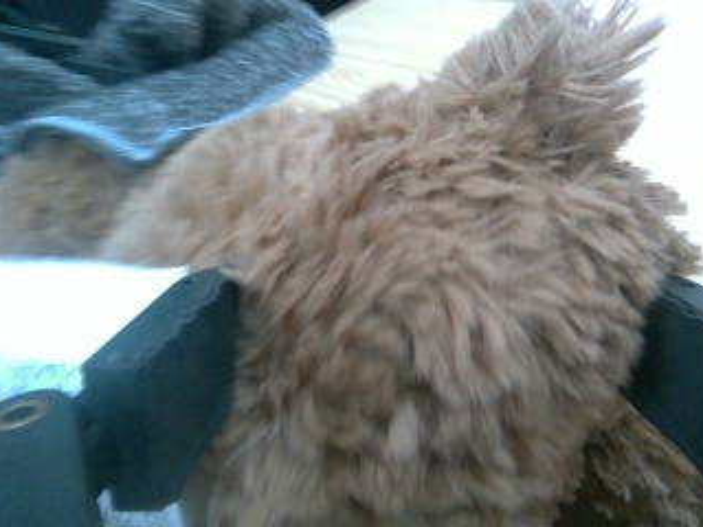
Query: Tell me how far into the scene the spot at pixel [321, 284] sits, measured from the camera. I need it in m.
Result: 0.087 meters or so.
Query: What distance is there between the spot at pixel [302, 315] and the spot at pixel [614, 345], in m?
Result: Just about 0.055 meters.
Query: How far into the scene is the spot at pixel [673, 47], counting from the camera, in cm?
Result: About 34.4 centimeters from the camera.
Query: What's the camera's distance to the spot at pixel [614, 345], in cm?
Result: 8.0 centimeters, roughly.
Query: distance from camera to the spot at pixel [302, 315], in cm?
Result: Roughly 8.8 centimeters from the viewpoint.
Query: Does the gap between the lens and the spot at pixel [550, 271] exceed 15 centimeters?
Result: No
